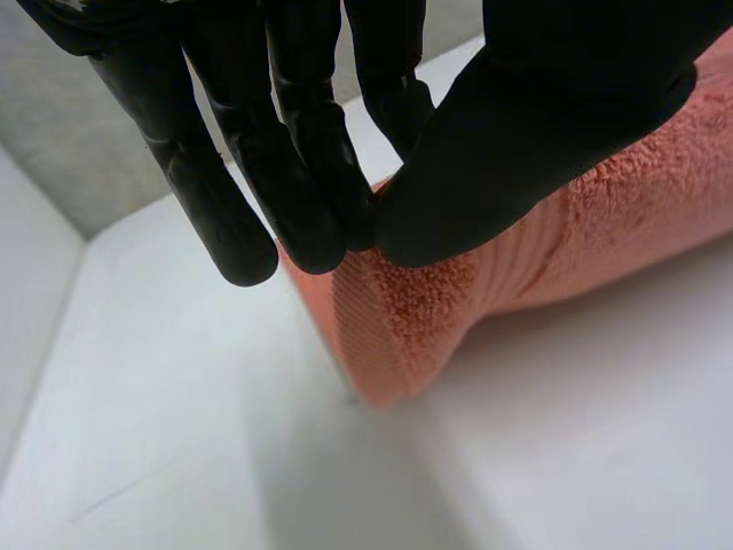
How far from the camera would you say point (86, 429) is?
35.7 cm
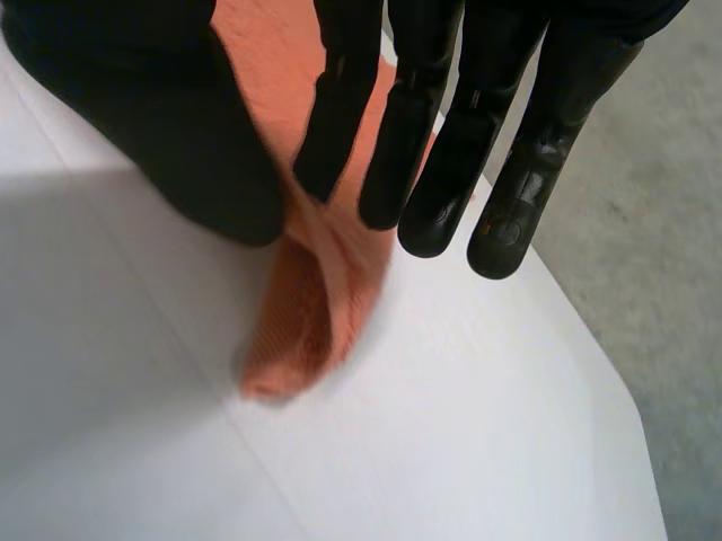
How far from the camera would you say point (712, 413) is?
56.0 cm
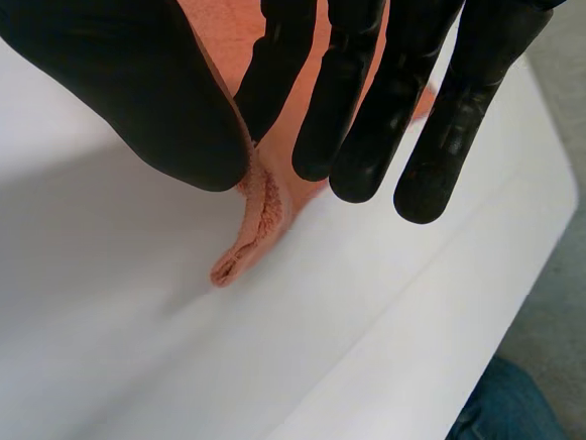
How far from the camera would you say point (394, 383) is?
32.2 cm
